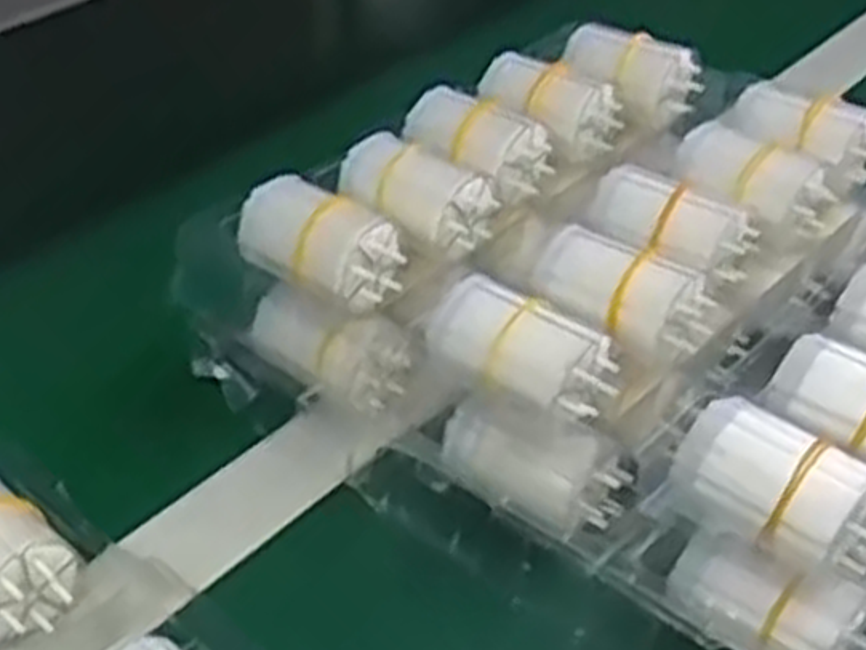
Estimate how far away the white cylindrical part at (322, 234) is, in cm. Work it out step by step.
Edges: (239, 213), (402, 288)
Physical size ≈ 6.9 cm
Size in the image = √((402 - 239)² + (288 - 213)²) = 179 px
Focal length ≈ 1250 px
Distance from the camera = focal length × physical size / size in the image = 1250 × 6.9 / 179 = 48.2 cm
